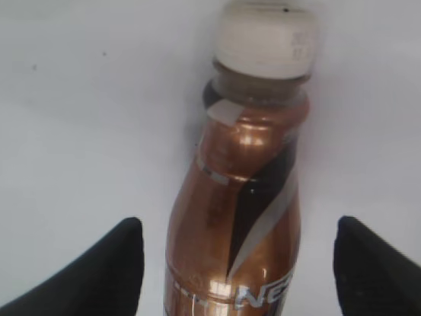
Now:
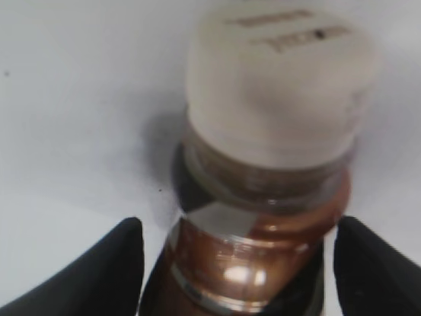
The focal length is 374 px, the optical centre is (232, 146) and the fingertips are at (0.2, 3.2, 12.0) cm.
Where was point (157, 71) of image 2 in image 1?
[199, 44]
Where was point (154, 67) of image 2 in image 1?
[198, 41]
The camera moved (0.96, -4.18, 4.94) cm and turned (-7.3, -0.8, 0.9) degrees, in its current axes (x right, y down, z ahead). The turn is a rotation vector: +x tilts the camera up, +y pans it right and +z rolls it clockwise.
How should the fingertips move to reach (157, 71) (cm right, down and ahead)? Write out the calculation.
In image 1: (199, 44)
Lens distortion: small
Corrected for the turn = (199, 44) rotated by (7.3, 0.8, -0.9) degrees = (201, -9)
Shift in y = -9 - 71 = -80 px
Pixels from centre = -9 - 146 = -155 px
Depth = (focal length · move down - pixels from centre · move ahead) / shift = (374 · (-4.18) - (-155) · 4.94) / (-80) = (-1563.32 - (-765.7)) / (-80) = -797.62 / (-80) = 10.0 cm
Right of the camera = (x - centre x) · depth / focal length = (157 - 232) · 10.0 / 374 = -2.0 cm
Down from the camera = (y - centre y) · depth / focal length = (71 - 146) · 10.0 / 374 = -2.0 cm
From the fingertips = (right, down, depth) - fingertips = (-2.0, -2.0, 10.0) - (0.2, 3.2, 12.0) = (-2.2, -5.2, -2.0) cm
Between the fingers? no
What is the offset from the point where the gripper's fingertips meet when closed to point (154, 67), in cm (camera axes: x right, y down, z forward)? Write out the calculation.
In image 1: (198, 41)
Lens distortion: small
Corrected for the turn = (198, 41) rotated by (7.3, 0.8, -0.9) degrees = (200, -12)
Shift in y = -12 - 67 = -79 px
Pixels from centre = -12 - 146 = -158 px
Depth = (focal length · move down - pixels from centre · move ahead) / shift = (374 · (-4.18) - (-158) · 4.94) / (-79) = (-1563.32 - (-780.52)) / (-79) = -782.8 / (-79) = 9.9 cm
Right of the camera = (x - centre x) · depth / focal length = (154 - 232) · 9.9 / 374 = -2.1 cm
Down from the camera = (y - centre y) · depth / focal length = (67 - 146) · 9.9 / 374 = -2.1 cm
From the fingertips = (right, down, depth) - fingertips = (-2.1, -2.1, 9.9) - (0.2, 3.2, 12.0) = (-2.3, -5.3, -2.1) cm
Between the fingers? no
